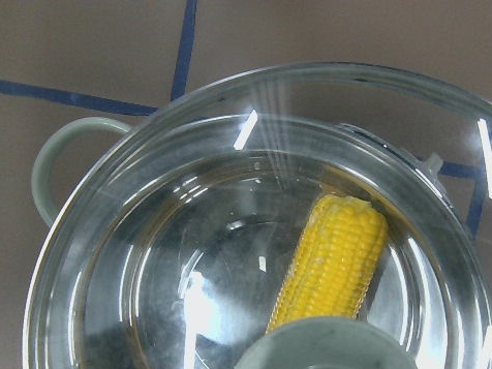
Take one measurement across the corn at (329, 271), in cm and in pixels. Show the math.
Physical span ≈ 4.7 cm
Edge pixels: (293, 257), (367, 286)
Span in the image = √((367 - 293)² + (286 - 257)²) = 79 px
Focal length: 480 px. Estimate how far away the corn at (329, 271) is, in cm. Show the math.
Distance from the camera = focal length × physical span / span in the image = 480 × 4.7 / 79 = 28.6 cm
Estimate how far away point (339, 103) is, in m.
0.347
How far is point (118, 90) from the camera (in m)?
0.366
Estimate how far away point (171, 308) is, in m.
0.306
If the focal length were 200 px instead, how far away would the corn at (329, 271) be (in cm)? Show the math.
Distance from the camera = focal length × physical span / span in the image = 200 × 4.7 / 79 = 11.9 cm
